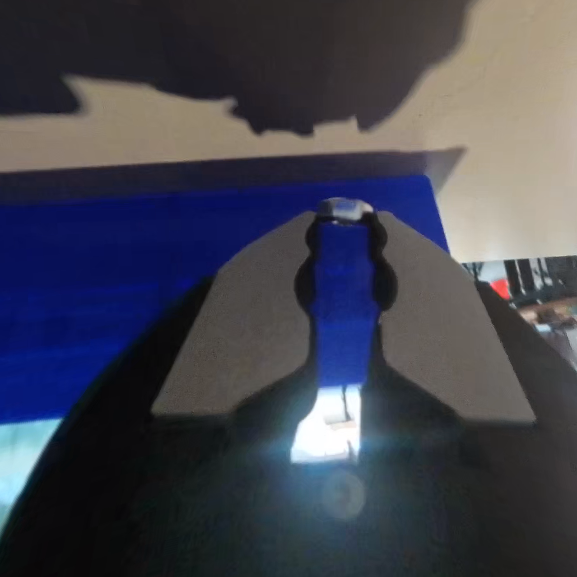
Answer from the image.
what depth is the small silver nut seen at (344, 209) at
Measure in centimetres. 12.0 centimetres
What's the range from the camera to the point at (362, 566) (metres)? 0.047 metres
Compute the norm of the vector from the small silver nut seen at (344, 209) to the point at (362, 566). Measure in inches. 3.8 inches
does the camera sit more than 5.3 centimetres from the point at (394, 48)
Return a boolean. true
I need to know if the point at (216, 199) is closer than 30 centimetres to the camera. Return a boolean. true
